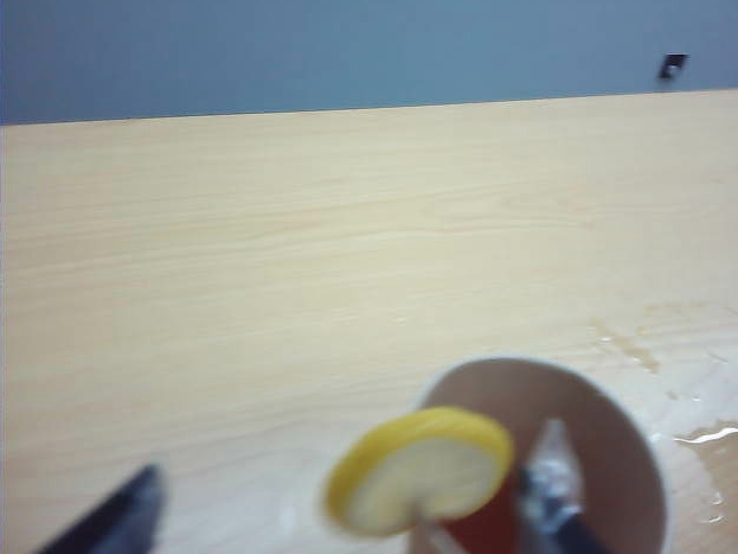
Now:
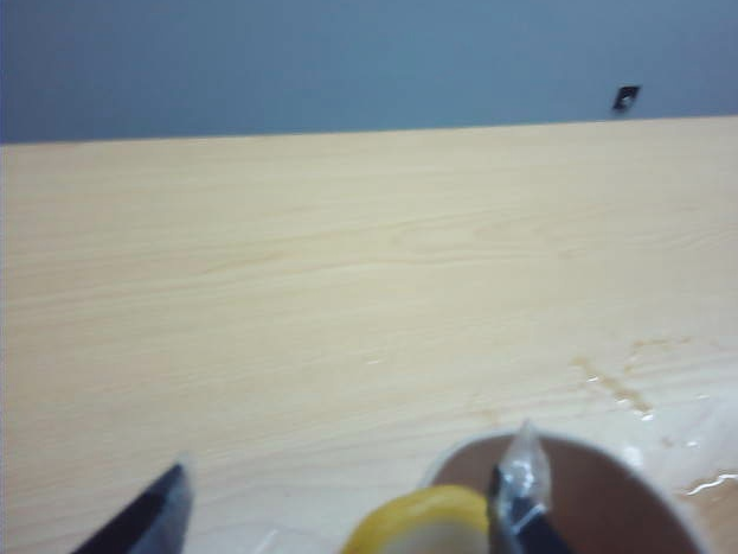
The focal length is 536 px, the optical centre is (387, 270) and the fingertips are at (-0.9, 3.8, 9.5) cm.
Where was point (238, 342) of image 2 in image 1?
[277, 301]
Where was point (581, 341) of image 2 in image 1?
[596, 304]
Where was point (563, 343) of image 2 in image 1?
[579, 305]
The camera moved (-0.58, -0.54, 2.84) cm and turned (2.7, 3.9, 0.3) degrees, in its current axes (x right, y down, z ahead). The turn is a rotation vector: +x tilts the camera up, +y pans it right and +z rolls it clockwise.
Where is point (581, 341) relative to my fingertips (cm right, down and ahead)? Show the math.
Same point in image 1: (596, 304)
Lens distortion: small
With the camera's turn undone = (596, 304) rotated by (-2.7, -3.9, -0.3) degrees = (556, 327)
Parallax in x = 556 - 581 = -25 px
Pixels from centre = 556 - 387 = 169 px
Depth = (focal length · move right - pixels from centre · move ahead) / parallax = (536 · (-0.58) - 169 · 2.84) / (-25) = (-310.88 - 479.96) / (-25) = -790.84 / (-25) = 31.6 cm
Right of the camera ≈ 11.3 cm
Down from the camera ≈ 4.1 cm
From the fingertips = (right, down, depth) - fingertips = (11.3, 4.1, 31.6) - (-0.9, 3.8, 9.5) = (12.2, 0.3, 22.1) cm
Between the fingers? no
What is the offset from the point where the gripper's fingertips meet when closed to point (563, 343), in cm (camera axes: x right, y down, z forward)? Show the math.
Same point in image 1: (579, 305)
Lens distortion: small
With the camera's turn undone = (579, 305) rotated by (-2.7, -3.9, -0.3) degrees = (540, 329)
Parallax in x = 540 - 563 = -23 px
Pixels from centre = 540 - 387 = 153 px
Depth = (focal length · move right - pixels from centre · move ahead) / parallax = (536 · (-0.58) - 153 · 2.84) / (-23) = (-310.88 - 434.52) / (-23) = -745.4 / (-23) = 32.4 cm
Right of the camera = (x - centre x) · depth / focal length = (563 - 387) · 32.4 / 536 = 10.6 cm
Down from the camera = (y - centre y) · depth / focal length = (343 - 270) · 32.4 / 536 = 4.4 cm
From the fingertips = (right, down, depth) - fingertips = (10.6, 4.4, 32.4) - (-0.9, 3.8, 9.5) = (11.5, 0.6, 22.9) cm
Between the fingers? no
